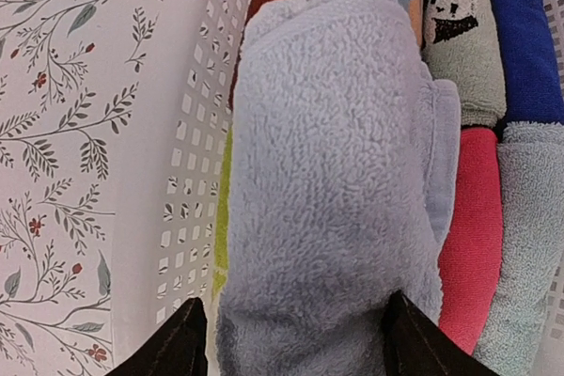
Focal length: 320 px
Operator: If the panda slid a bit leftward in the camera's view, would the room between it and the gripper become larger or smaller?
Robot: smaller
Operator: If this photo were rotated 180 degrees, would the panda end up right of centre?
Robot: no
